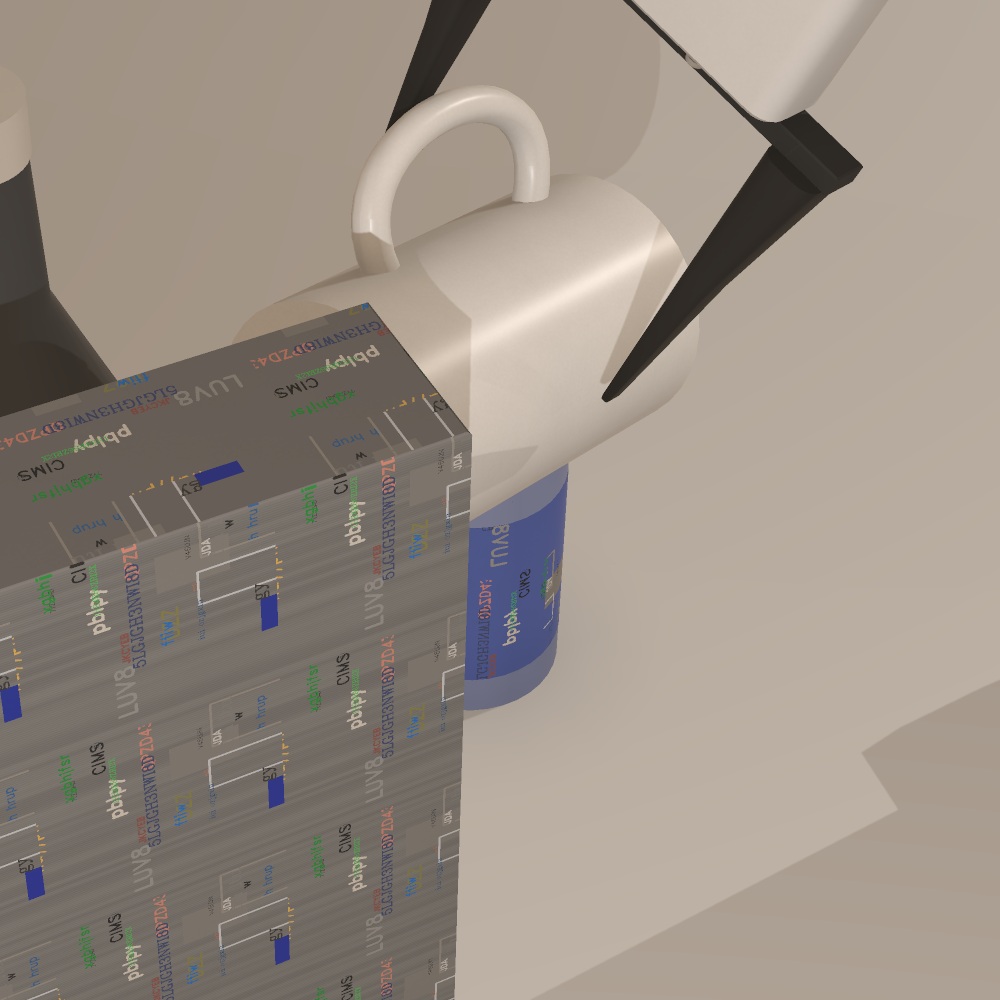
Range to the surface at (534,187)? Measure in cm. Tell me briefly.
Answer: Depth: 74.7 cm.
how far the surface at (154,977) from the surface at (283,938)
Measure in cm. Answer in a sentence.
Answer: I'd say 3.5 cm.
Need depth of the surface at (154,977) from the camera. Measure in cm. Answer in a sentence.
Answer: That's 67.2 cm.
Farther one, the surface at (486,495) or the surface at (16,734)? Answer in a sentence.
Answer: My answer is the surface at (486,495).
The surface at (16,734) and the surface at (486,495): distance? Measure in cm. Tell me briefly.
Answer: 15.8 cm
